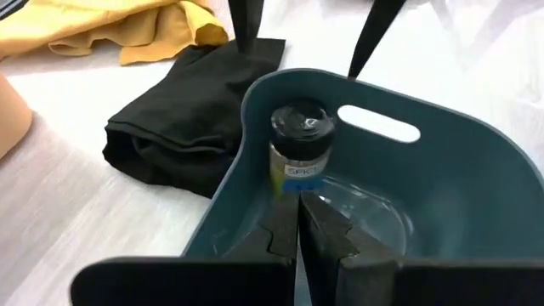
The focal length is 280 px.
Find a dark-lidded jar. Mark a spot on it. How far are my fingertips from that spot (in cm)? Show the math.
Where the fingertips would meet: pixel (299, 204), depth ≈ 11.0 cm
Dark-lidded jar: pixel (303, 123), depth ≈ 19.3 cm
Ahead = object depth − fingertip depth = 19.3 − 11.0 = 8.3 cm
Right of the fingertips ≈ 1.0 cm
Down from the fingertips ≈ -4.2 cm
Total distance = √(ahead² + right² + down²) = √(8.3² + 1.0² + (-4.2)²) = 9.4 cm
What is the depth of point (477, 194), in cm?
18.7
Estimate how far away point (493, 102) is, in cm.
33.6
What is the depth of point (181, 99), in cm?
27.9
